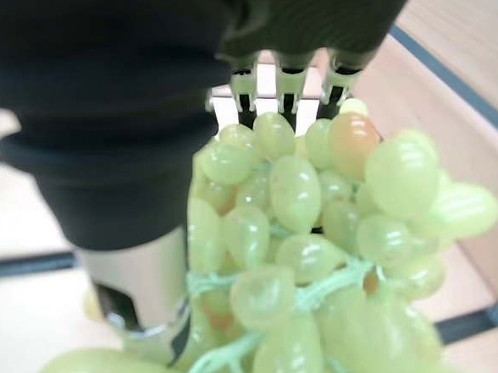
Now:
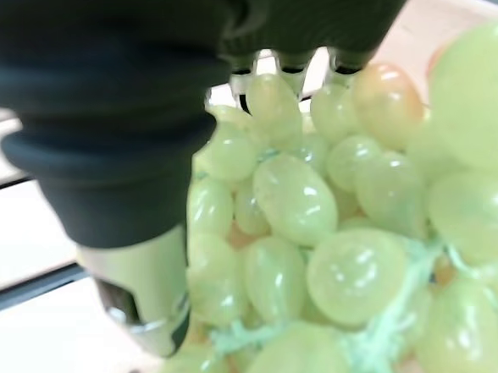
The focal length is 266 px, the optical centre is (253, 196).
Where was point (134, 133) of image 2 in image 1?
on the gripper
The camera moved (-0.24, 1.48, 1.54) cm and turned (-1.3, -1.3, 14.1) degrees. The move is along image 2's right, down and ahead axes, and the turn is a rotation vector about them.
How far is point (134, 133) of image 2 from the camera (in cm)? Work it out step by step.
In image 1: it moves with the camera, so can't triangulate
Depth by eye ≈ 4.9 cm
